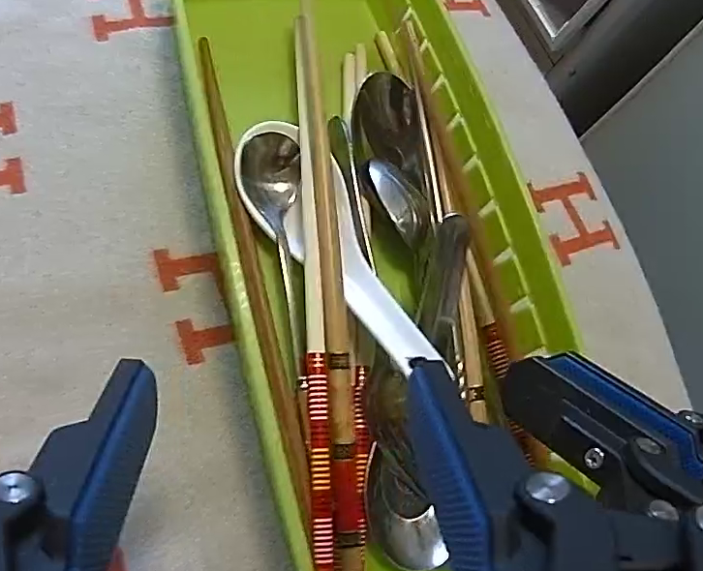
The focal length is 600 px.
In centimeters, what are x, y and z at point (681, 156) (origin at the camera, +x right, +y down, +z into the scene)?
(37.1, -13.0, 58.0)

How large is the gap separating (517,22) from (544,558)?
78.7 cm

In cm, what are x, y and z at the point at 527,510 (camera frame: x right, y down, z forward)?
(2.7, 3.4, 8.3)

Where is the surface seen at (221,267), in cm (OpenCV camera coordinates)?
(-4.8, -0.6, 21.9)

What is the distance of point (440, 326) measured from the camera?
0.205 m

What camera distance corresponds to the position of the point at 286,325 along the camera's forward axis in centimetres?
21.8

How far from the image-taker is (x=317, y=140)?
22.4 cm

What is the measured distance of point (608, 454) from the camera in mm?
126

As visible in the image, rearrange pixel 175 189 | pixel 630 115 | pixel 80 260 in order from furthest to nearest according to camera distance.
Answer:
pixel 630 115 → pixel 175 189 → pixel 80 260

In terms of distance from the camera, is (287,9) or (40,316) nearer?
(40,316)

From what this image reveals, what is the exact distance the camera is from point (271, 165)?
0.724 feet

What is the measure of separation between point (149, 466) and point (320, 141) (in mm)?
136

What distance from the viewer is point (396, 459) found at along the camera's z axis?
208 millimetres

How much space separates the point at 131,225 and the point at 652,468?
0.621 feet

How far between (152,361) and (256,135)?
9.3 centimetres

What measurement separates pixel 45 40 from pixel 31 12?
21 millimetres

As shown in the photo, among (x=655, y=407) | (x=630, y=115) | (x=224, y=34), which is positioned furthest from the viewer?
(x=630, y=115)

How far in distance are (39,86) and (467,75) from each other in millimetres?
182

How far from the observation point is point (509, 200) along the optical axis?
0.737ft

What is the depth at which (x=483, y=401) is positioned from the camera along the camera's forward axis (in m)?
0.215

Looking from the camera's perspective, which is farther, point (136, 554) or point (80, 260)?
point (80, 260)

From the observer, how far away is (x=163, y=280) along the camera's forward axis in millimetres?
211

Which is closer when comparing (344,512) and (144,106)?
(344,512)
